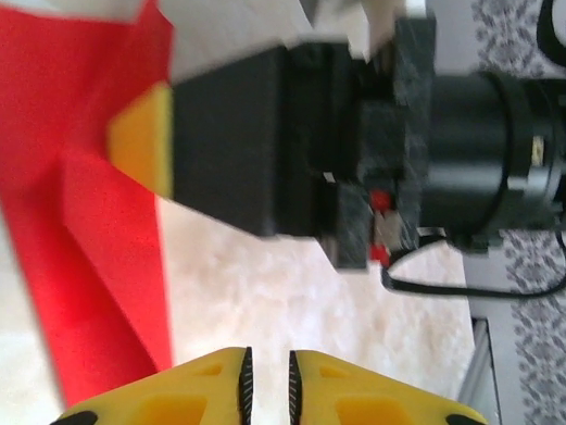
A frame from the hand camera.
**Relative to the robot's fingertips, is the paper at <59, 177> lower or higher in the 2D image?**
In the 2D image, the paper at <59, 177> appears higher than the robot's fingertips.

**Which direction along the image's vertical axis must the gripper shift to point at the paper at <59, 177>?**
Shift up.

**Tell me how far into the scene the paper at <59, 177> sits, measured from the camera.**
I'd estimate 14.2 cm.

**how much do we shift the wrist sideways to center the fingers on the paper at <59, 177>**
My estimate is 7.1 cm left.

